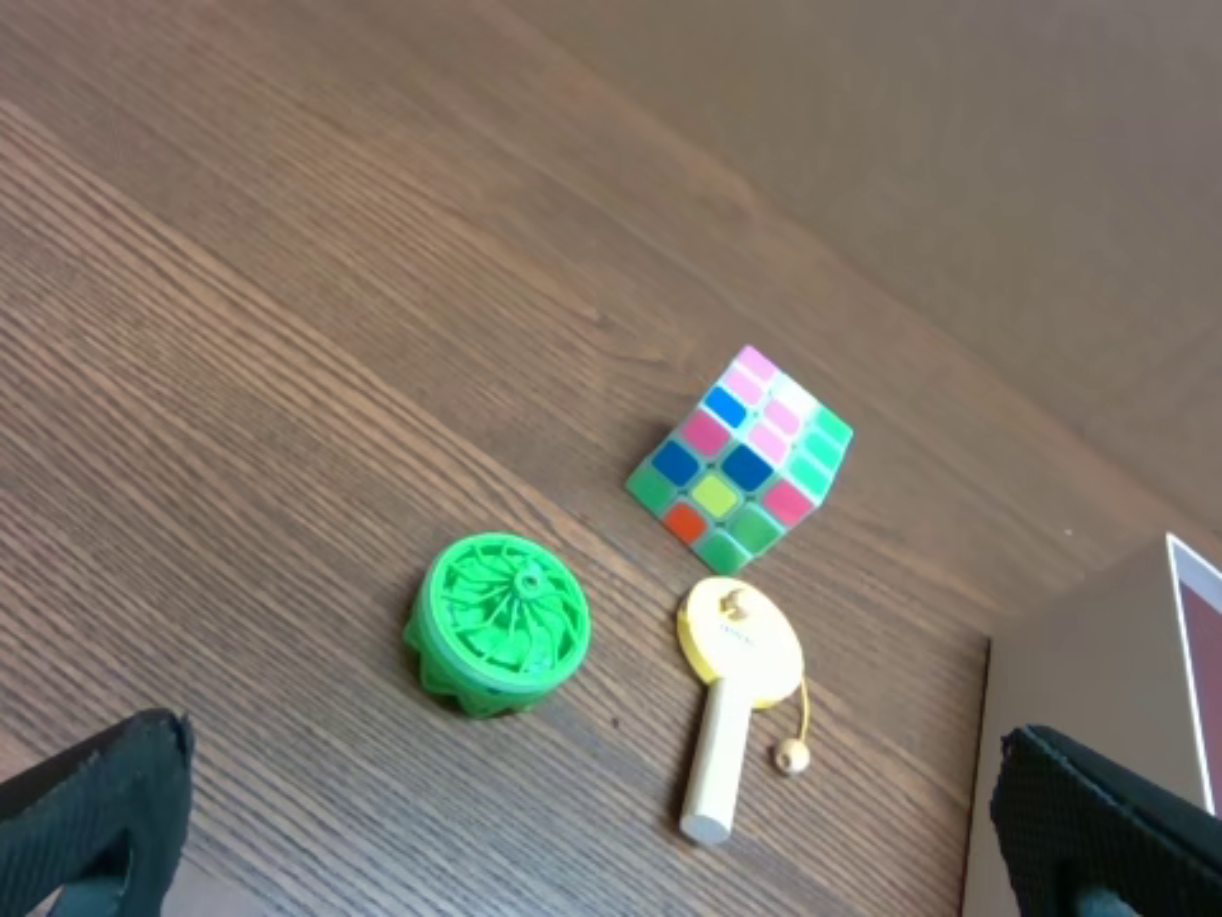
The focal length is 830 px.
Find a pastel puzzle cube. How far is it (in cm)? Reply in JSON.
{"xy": [739, 472], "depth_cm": 29.7}
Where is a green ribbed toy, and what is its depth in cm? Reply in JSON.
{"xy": [497, 632], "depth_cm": 23.5}
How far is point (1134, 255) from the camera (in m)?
0.526
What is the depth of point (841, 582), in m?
0.360
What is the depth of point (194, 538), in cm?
23.2
